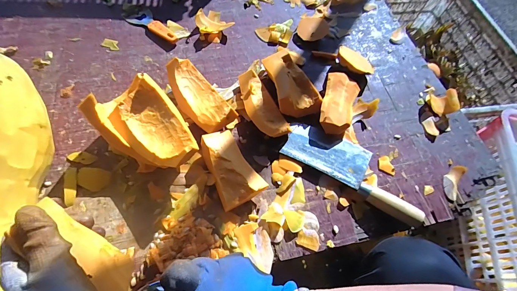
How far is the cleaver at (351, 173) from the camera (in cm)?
44.8
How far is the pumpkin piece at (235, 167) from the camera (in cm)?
42.3
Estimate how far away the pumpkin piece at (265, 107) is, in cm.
48.4
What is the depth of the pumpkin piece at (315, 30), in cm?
60.4
